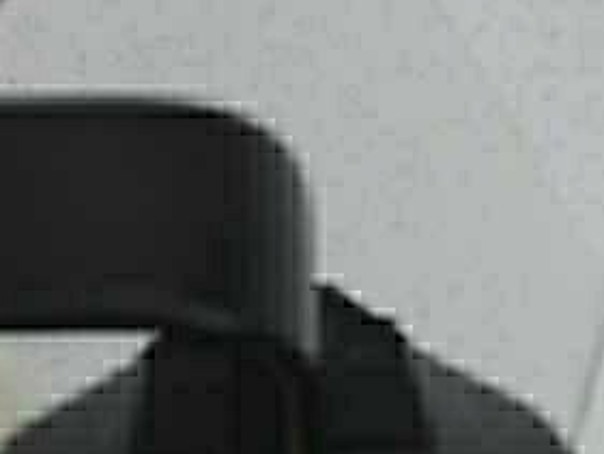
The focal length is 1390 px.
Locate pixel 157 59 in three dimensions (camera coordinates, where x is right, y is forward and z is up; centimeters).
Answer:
(-4.5, 43.9, 5.3)

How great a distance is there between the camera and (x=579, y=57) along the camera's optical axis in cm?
55.0

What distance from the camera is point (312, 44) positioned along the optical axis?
0.525 meters

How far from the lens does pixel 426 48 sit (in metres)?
0.568

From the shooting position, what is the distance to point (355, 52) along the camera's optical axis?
21.70 inches

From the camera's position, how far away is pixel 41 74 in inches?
15.49

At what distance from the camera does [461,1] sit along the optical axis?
553 mm

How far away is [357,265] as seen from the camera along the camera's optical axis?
0.516m

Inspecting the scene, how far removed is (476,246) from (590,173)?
0.058 meters

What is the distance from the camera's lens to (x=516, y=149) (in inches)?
23.43

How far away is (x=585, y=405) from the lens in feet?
2.113

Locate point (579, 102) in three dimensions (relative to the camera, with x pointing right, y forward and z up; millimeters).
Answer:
(114, 566, 52)

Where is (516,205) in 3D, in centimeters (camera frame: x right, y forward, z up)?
(9.5, 60.5, 1.0)
